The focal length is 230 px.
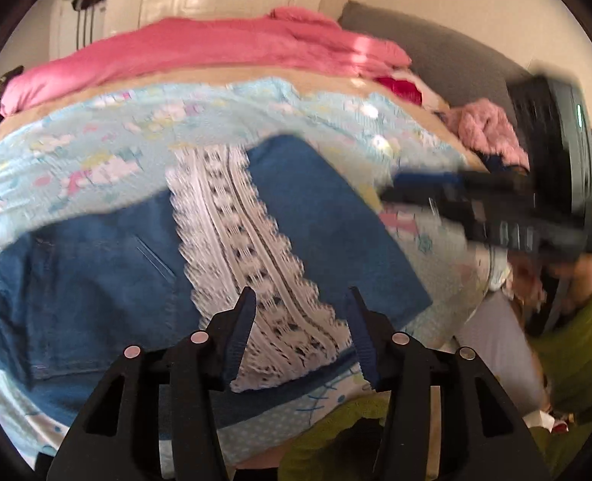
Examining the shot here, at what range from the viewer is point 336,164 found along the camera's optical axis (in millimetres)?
291

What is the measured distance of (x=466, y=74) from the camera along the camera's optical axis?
0.787 m

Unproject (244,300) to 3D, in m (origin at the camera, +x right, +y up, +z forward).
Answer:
(-0.024, -0.027, 0.102)

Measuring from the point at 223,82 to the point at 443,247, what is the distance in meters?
0.538

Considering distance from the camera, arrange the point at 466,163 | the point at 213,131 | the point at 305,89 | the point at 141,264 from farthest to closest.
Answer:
the point at 305,89 > the point at 466,163 > the point at 213,131 > the point at 141,264

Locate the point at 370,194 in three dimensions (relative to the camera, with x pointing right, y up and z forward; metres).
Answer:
(0.087, 0.055, 0.263)

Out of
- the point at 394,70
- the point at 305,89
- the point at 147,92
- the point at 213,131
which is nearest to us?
the point at 213,131

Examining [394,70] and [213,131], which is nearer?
[213,131]

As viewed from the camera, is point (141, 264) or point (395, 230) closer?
point (141, 264)

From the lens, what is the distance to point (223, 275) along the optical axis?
5.81 inches

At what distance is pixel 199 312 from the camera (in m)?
0.134

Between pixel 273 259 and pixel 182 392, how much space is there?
0.118 meters

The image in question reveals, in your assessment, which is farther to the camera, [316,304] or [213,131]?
[213,131]

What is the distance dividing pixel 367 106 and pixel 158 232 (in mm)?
561

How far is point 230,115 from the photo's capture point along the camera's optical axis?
1.058 feet

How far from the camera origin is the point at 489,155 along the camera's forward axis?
0.578 meters

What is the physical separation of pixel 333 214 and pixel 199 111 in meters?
0.286

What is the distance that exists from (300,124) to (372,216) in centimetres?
23.4

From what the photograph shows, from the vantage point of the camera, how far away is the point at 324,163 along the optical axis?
0.243m

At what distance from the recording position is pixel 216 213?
17.0 centimetres

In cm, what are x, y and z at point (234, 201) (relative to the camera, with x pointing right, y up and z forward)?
(-5.0, 3.2, 18.3)

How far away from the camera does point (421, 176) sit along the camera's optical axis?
0.534 feet

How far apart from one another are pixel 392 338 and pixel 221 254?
120mm
